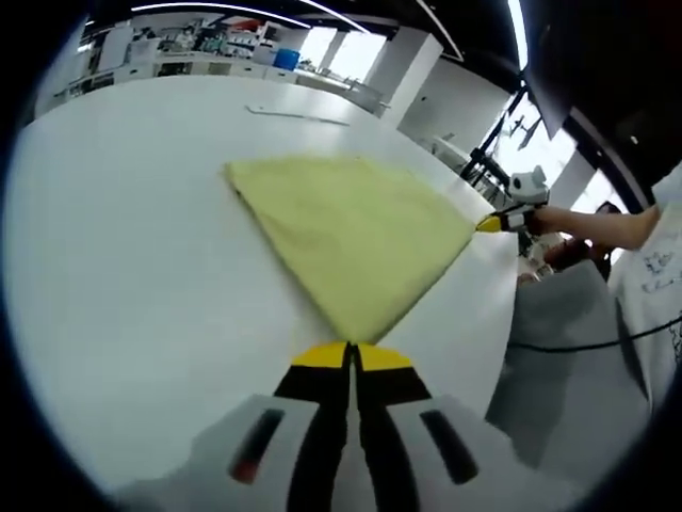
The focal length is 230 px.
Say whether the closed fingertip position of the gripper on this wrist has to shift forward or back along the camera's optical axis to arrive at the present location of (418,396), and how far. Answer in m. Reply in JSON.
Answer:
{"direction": "back", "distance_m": 0.058}

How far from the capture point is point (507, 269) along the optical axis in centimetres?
36.8

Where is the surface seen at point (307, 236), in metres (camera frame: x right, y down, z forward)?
(-0.036, -0.011, 0.187)

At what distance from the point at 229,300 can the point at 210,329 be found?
24mm

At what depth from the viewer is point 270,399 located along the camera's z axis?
6.1 cm

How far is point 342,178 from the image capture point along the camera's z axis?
0.286 m

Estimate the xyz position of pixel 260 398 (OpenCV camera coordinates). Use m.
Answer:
(-0.031, 0.051, 0.060)

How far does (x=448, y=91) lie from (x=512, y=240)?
5244 mm

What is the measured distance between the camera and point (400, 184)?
370mm

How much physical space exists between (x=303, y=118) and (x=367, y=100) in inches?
108.05

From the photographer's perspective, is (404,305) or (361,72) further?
(361,72)

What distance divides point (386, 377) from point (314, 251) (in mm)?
119

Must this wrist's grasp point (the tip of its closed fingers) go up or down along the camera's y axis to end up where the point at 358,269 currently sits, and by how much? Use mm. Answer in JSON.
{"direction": "up", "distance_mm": 34}

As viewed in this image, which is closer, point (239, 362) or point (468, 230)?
point (239, 362)

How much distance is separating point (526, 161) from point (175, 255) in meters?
4.885

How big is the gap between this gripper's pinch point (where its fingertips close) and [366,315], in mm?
39

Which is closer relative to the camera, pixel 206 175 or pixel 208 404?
pixel 208 404

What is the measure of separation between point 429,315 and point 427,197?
262 millimetres

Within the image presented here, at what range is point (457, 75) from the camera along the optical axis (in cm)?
357.9

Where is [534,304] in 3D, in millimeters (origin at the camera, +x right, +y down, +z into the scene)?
(294, 88, 260)

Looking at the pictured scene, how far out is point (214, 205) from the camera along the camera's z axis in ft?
0.551

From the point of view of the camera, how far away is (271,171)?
23.2 cm

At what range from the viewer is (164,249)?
120 mm

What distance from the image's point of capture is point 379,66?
3.545 meters

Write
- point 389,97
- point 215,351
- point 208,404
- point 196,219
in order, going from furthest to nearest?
point 389,97
point 196,219
point 215,351
point 208,404

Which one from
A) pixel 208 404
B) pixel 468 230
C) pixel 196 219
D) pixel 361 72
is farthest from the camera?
pixel 361 72

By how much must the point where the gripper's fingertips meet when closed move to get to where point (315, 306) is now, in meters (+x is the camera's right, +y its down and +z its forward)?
(-0.021, -0.011, 0.025)
